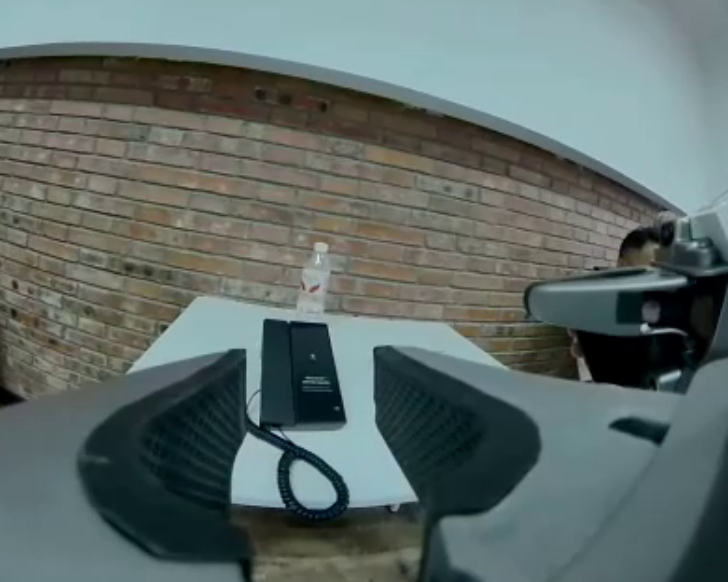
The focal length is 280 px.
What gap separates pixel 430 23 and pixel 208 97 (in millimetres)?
703

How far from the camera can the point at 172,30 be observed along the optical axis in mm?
410

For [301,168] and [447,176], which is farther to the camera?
[447,176]

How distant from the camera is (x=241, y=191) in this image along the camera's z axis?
714 mm

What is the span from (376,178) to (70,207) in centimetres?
99.4

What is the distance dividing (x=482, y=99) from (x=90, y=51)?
1215mm

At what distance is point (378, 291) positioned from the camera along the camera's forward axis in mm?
914

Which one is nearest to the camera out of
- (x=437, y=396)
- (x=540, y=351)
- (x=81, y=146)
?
(x=437, y=396)

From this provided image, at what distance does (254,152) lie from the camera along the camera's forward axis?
693 millimetres

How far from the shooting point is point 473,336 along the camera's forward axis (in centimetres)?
107.4

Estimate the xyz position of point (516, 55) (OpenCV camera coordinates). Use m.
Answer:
(0.535, -0.711, 0.672)

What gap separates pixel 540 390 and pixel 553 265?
4.262 feet

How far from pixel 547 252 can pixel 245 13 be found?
4.417ft

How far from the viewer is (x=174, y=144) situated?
0.619m

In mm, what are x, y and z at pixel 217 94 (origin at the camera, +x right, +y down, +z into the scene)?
(-418, -559, 609)

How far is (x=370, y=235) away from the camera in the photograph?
0.857 meters

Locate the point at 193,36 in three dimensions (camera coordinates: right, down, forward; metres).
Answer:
(-0.418, -0.625, 0.433)

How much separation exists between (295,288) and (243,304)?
0.162m

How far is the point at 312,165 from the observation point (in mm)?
750

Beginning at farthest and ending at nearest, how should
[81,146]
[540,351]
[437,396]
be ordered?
[540,351]
[81,146]
[437,396]

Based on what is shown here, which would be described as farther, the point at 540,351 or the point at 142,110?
the point at 540,351

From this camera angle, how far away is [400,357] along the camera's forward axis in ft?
0.331
